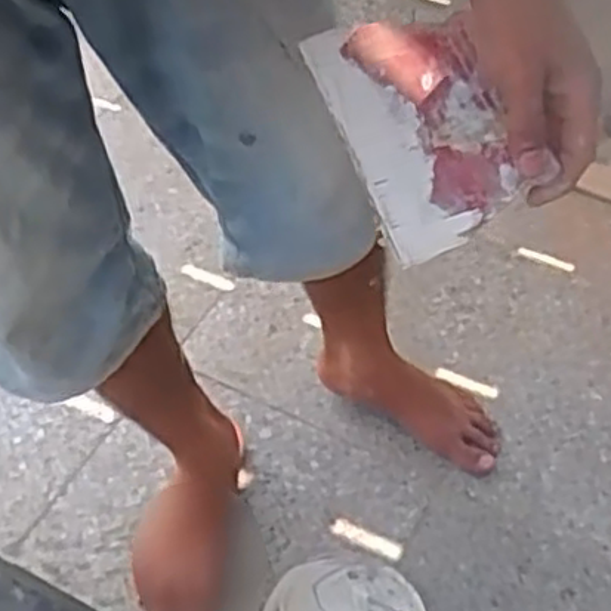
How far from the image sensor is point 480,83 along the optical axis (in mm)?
573

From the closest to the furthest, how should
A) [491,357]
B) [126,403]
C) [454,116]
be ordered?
[454,116], [126,403], [491,357]

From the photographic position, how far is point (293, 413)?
3.763ft

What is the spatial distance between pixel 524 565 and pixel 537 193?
58.4 centimetres

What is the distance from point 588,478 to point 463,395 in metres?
0.179

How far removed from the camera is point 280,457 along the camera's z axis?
1.109 meters

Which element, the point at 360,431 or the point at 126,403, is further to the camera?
the point at 360,431

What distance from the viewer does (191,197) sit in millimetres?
1369

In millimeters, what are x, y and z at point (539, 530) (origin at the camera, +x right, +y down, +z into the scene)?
(268, 258, 1034)

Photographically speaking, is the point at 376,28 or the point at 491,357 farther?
the point at 491,357

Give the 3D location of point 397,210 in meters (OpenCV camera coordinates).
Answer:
(0.056, -0.058, 0.551)

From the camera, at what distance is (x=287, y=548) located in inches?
40.95

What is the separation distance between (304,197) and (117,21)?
0.701ft

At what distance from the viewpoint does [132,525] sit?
3.518 feet

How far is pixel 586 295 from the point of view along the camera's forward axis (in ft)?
4.100

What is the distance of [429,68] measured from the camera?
1.912ft

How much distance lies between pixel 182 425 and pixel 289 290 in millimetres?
338

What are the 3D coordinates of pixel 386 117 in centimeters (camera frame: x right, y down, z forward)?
(5.1, -11.9, 57.1)

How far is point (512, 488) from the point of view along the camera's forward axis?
42.09 inches

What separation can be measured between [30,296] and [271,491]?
0.476 m

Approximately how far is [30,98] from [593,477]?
2.521ft

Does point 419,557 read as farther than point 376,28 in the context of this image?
Yes

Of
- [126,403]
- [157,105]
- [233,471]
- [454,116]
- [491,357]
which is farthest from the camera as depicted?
[491,357]
